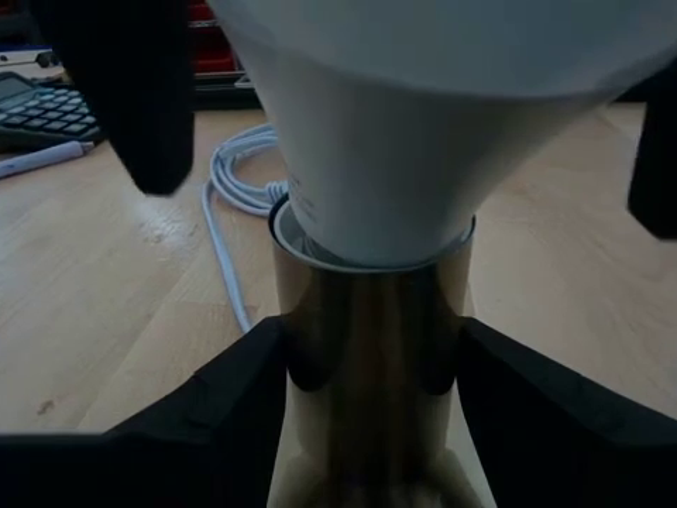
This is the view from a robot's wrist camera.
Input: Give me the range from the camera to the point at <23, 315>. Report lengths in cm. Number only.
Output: 19
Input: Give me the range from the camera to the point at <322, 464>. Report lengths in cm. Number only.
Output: 11
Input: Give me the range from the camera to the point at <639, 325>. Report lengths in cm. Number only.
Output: 17
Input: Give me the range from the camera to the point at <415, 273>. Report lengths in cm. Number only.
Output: 7
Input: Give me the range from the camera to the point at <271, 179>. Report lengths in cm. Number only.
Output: 30
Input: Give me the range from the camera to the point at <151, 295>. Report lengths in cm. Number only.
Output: 20
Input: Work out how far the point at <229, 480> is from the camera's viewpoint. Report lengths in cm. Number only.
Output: 6
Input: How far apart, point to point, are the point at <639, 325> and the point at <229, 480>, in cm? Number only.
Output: 17
